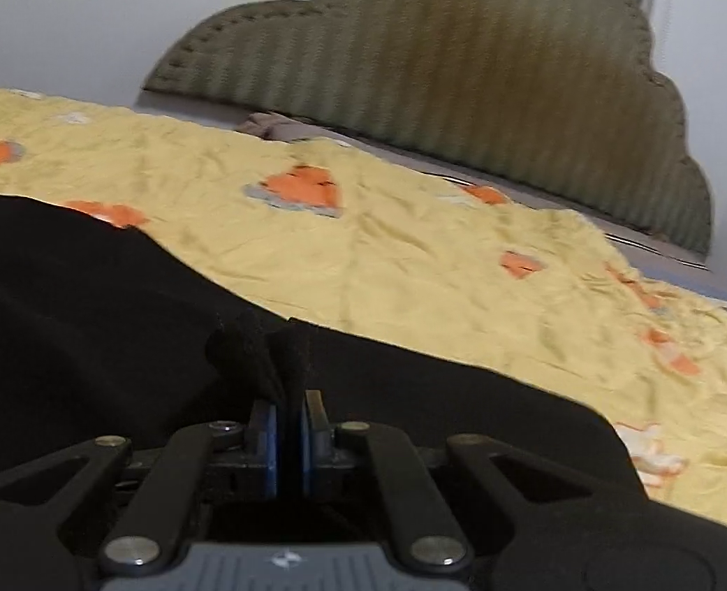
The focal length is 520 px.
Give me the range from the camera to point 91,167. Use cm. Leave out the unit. 44.7
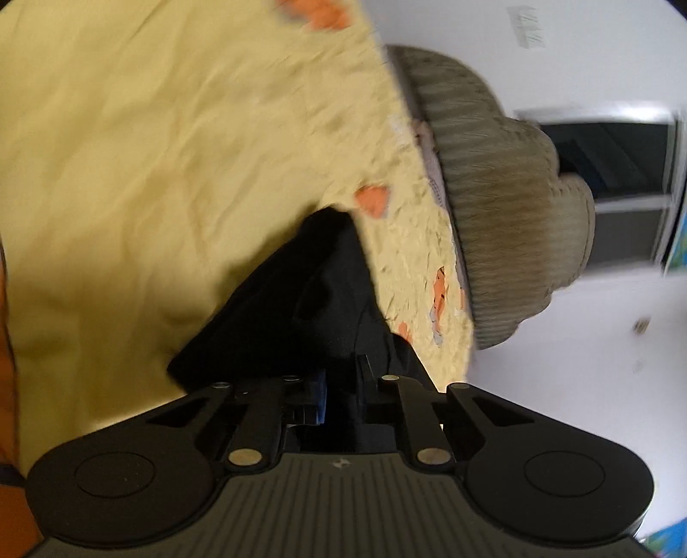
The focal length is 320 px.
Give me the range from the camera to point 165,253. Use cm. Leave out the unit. 11.6
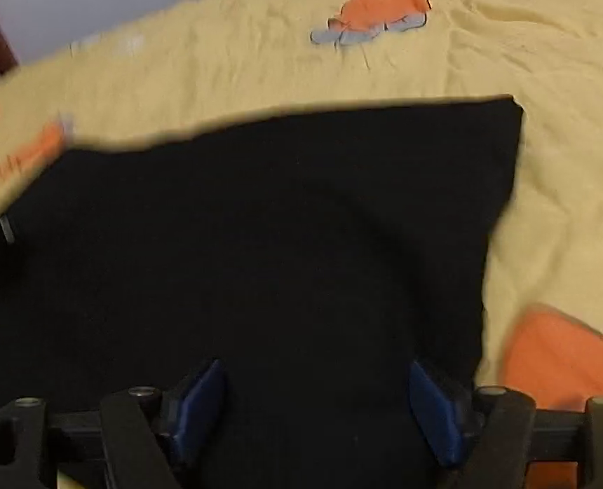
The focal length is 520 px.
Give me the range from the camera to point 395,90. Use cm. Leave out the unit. 30.2
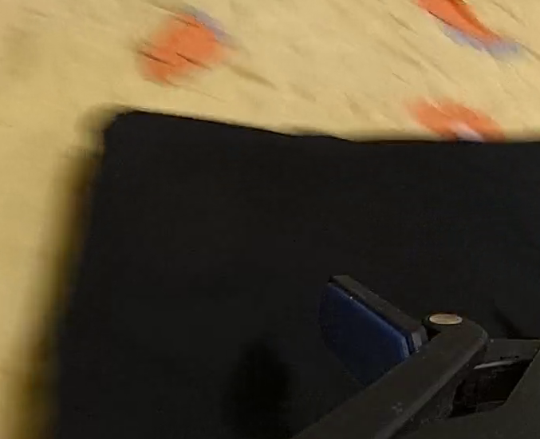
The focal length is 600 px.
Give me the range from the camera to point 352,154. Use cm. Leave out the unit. 26.9
